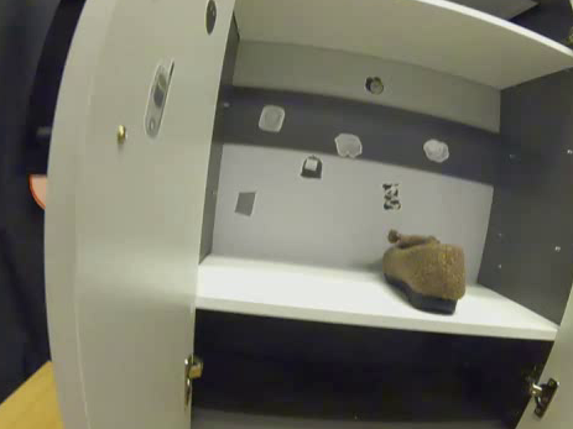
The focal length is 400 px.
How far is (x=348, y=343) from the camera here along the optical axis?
0.703 m

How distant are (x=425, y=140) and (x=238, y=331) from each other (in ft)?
1.746

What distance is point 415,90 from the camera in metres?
0.694

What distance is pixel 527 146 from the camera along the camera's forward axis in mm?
565

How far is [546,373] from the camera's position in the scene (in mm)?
398

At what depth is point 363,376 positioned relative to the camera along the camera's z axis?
61.1cm

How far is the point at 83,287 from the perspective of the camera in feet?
0.470

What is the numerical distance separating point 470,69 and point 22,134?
3.133 ft

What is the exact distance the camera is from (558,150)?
0.477 m

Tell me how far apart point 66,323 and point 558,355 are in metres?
0.525

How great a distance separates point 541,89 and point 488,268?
375 mm

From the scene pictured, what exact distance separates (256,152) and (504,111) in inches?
18.71

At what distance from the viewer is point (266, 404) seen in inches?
19.34

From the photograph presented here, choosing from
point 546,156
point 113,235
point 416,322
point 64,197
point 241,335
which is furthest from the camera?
point 241,335

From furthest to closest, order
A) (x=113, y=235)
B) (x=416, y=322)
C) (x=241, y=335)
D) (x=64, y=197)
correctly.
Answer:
(x=241, y=335) > (x=416, y=322) > (x=113, y=235) > (x=64, y=197)

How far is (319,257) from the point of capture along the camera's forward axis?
726 mm

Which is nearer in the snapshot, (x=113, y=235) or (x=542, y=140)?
(x=113, y=235)

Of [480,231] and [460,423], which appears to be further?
[480,231]

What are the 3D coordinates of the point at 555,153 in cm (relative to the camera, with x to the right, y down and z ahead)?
(39.3, -12.7, 48.6)

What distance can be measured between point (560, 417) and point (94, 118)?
557 mm

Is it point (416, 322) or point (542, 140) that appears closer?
point (416, 322)

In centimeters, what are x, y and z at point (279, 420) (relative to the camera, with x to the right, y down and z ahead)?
(-0.7, 30.4, 45.2)

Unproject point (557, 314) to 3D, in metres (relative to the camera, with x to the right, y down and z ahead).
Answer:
(0.366, 0.126, 0.425)
